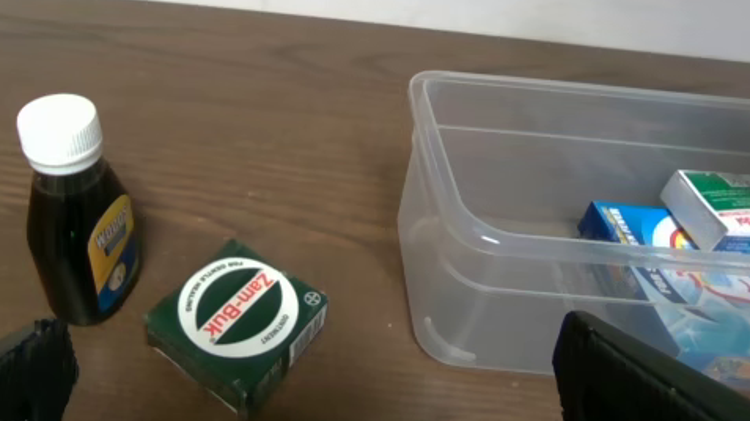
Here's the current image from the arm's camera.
Real size question: the green Zam-Buk box located at (233, 327) or the white cap located at (55, 121), which is bigger?
a: the white cap
b: the green Zam-Buk box
Answer:
b
Looking at the gripper camera image, is the bottle wider than 20mm?
a: Yes
b: No
Answer:
a
The container located at (535, 146) stays where it is. Does the bottle need to be moved left or right to reach it?
a: right
b: left
Answer:
a
Is the container located at (535, 146) supposed to come closer to the camera or go farther from the camera to get to the white cap located at (55, 121)?
a: farther
b: closer
Answer:
b
